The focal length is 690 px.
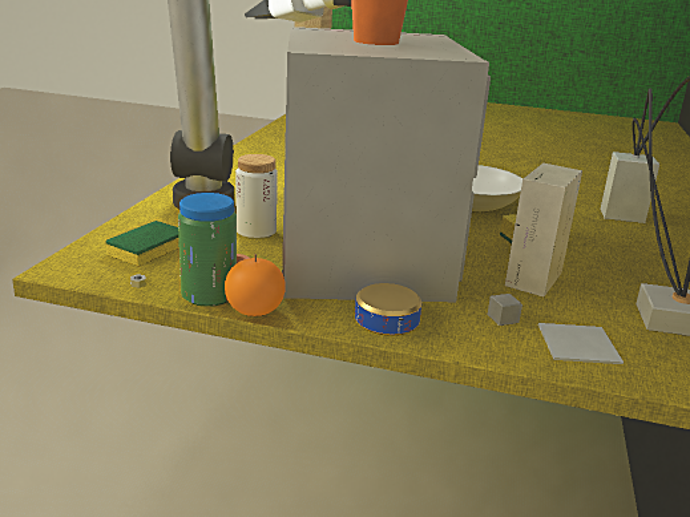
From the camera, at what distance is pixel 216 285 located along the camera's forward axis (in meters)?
0.889

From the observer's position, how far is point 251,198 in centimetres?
108.0

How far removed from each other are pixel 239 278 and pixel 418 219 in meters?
0.244

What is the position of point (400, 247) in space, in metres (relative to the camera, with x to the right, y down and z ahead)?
(0.074, -0.014, 0.918)

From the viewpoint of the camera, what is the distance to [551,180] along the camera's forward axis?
3.101ft

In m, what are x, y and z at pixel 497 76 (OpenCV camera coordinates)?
(0.496, -0.592, 2.220)

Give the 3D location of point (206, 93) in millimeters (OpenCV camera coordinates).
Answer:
(-226, -270, 1116)

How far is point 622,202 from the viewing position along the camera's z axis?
128.0 centimetres

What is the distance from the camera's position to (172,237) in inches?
41.13

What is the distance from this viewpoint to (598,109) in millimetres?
2181

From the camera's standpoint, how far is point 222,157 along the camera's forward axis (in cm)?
117.2

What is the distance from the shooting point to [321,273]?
3.041ft

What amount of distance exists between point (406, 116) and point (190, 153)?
0.472 meters

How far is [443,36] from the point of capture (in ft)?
3.460

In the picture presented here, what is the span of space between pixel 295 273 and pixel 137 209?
425 mm

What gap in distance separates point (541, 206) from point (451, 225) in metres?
0.137
